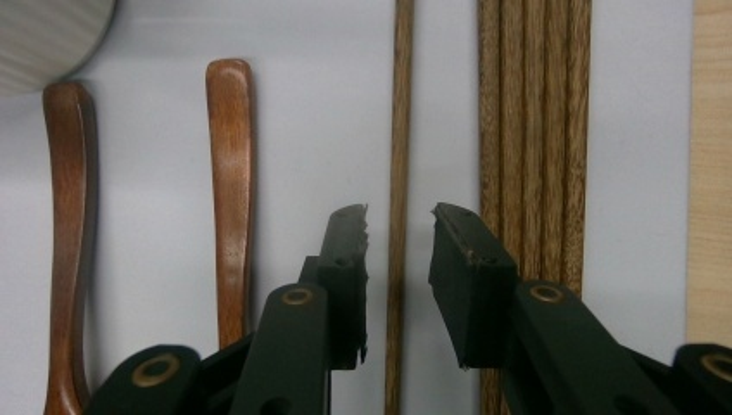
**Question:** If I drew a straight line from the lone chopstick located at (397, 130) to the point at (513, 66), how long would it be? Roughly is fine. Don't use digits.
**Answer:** four centimetres

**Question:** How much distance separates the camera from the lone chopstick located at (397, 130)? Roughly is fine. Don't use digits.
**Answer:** twelve centimetres

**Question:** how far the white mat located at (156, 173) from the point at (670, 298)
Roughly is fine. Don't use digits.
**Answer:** eighteen centimetres

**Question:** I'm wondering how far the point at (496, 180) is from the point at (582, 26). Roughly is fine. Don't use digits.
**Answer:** five centimetres

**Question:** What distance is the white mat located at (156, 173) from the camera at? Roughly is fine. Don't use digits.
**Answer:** fourteen centimetres

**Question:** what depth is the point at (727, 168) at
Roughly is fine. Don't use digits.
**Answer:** thirteen centimetres

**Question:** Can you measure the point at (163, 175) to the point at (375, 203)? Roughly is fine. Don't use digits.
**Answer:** eight centimetres

